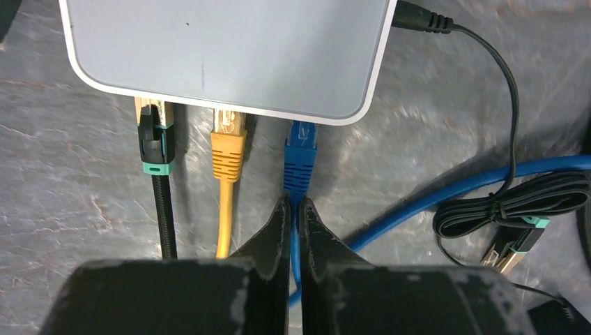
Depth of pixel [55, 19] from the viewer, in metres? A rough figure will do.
Approx. 0.11 m
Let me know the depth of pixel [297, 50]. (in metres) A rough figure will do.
Approx. 0.10 m
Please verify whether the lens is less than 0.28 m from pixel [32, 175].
Yes
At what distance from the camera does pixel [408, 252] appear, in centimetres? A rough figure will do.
Approx. 17 cm
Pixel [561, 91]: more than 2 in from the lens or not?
Yes
